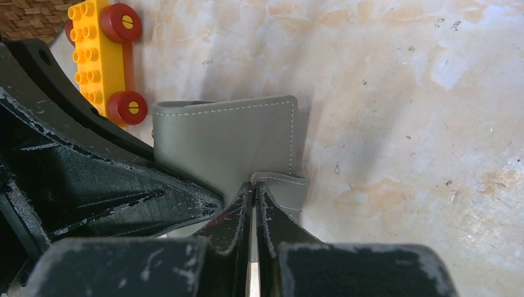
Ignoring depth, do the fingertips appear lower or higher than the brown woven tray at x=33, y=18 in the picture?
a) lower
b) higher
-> a) lower
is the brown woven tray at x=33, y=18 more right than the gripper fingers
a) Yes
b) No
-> b) No
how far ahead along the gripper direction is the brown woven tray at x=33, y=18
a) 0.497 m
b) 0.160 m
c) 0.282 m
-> b) 0.160 m
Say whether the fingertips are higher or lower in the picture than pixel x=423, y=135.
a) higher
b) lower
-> b) lower
